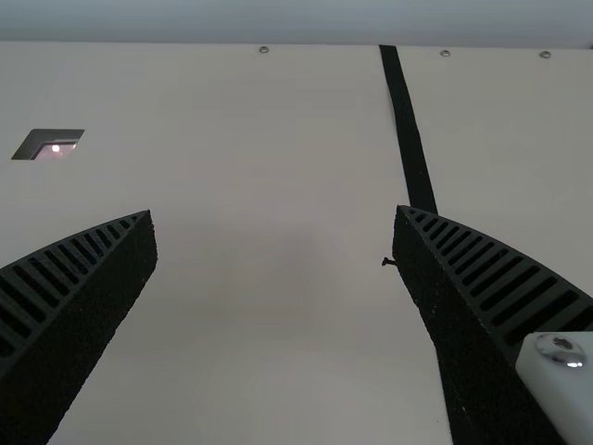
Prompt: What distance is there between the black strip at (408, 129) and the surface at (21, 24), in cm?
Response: 61.4

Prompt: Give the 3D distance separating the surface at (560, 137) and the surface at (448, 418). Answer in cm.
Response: 33.7

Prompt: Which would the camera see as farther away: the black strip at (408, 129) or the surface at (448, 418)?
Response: black strip at (408, 129)

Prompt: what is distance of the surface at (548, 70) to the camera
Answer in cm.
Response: 47.9

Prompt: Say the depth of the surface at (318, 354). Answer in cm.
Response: 26.2

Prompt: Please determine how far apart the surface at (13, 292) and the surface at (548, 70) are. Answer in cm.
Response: 60.3

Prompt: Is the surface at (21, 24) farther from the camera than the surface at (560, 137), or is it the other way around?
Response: surface at (21, 24)

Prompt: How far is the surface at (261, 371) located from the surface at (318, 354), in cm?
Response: 4.2

